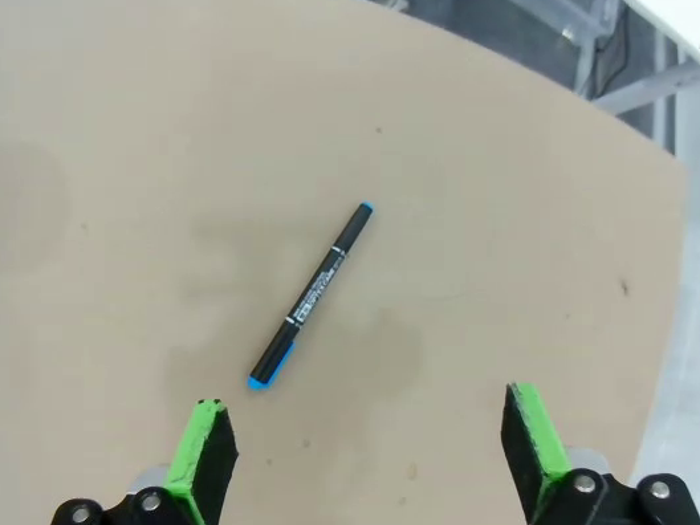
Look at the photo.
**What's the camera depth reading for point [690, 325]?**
Approx. 1.216 metres.

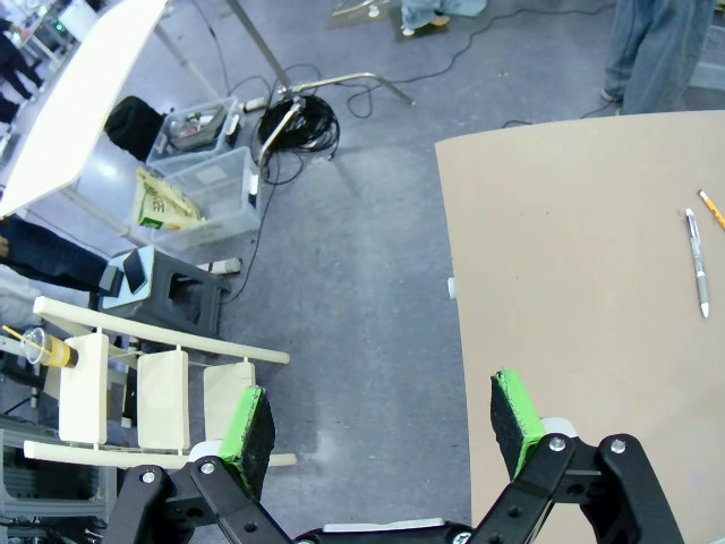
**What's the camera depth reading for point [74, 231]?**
Approx. 2.273 metres.

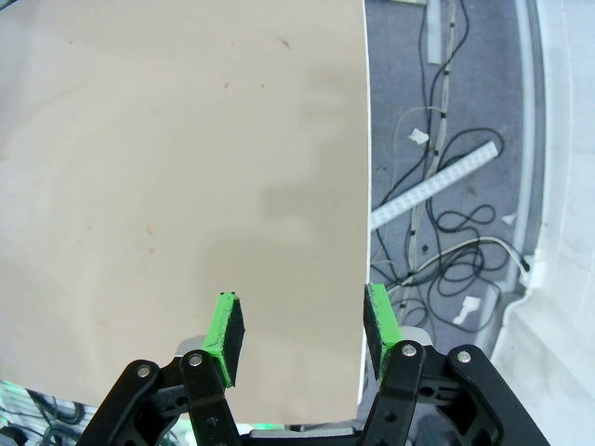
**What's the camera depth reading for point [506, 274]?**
Approx. 1.105 metres.

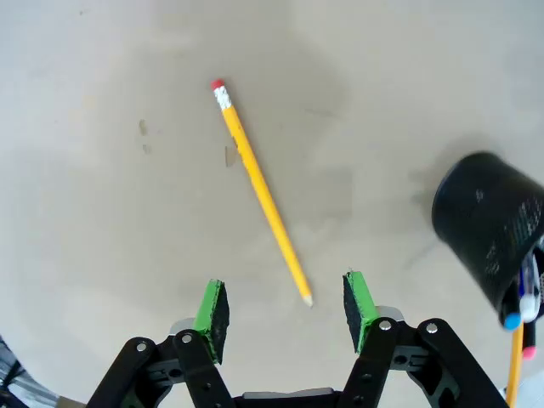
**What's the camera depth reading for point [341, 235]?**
Approx. 0.212 metres.

